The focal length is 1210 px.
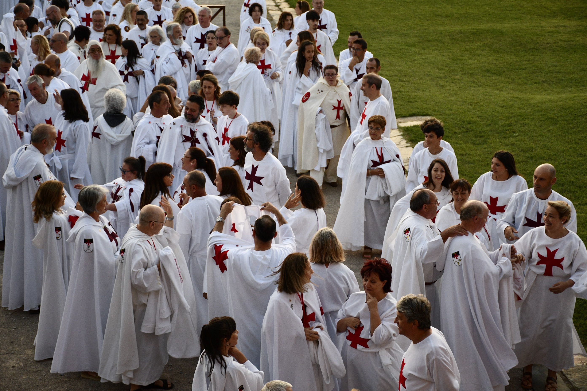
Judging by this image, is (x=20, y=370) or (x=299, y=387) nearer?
(x=299, y=387)

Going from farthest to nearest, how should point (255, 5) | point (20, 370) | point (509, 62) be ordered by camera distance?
point (509, 62) → point (255, 5) → point (20, 370)

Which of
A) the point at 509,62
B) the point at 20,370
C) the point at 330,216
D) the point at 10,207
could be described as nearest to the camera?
the point at 20,370

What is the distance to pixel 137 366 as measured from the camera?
11.1 metres

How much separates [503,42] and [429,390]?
1157 inches

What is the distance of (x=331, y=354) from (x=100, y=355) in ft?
10.1

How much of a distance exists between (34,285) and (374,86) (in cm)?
610

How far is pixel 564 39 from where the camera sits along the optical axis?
119 feet

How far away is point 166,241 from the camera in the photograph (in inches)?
441

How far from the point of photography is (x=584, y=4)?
138 feet

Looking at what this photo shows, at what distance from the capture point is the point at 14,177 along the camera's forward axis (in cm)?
1396

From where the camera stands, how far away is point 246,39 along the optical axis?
2786 cm

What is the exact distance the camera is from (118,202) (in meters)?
13.3

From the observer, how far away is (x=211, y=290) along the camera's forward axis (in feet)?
37.7

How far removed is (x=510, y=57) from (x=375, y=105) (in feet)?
58.0

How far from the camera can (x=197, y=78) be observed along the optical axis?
21.5 m

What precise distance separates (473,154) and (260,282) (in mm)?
13929

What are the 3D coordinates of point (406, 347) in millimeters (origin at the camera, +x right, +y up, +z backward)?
(1105, -1491, -11820)

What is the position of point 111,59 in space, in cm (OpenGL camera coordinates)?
(-336, 249, -2217)

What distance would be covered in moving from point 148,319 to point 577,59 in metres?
24.9

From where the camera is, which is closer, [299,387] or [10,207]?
[299,387]

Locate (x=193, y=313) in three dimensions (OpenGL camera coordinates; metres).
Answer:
(-0.99, -1.18, -11.97)

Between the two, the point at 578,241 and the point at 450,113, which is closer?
the point at 578,241
